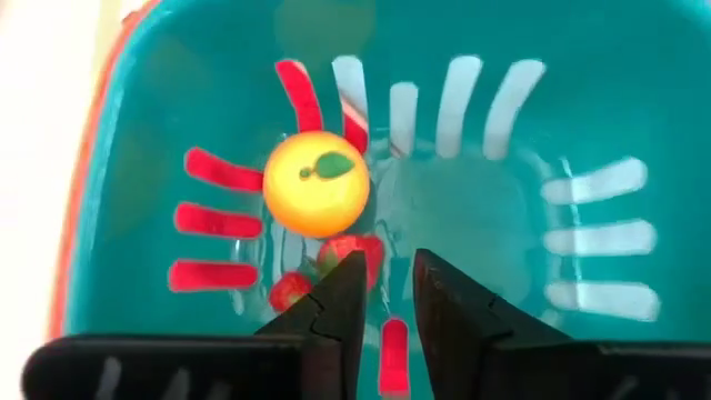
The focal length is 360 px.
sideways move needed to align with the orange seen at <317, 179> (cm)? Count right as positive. -2.9
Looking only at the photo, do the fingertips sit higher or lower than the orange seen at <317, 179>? Lower
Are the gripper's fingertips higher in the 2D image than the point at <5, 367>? Yes
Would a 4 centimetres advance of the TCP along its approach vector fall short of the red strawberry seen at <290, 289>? Yes
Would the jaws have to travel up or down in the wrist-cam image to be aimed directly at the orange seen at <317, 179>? up
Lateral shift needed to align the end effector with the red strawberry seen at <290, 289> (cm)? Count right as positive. -4.6
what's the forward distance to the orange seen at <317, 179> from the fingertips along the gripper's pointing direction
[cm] 5.7
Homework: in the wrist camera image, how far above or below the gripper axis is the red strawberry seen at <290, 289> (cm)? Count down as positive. +4.9
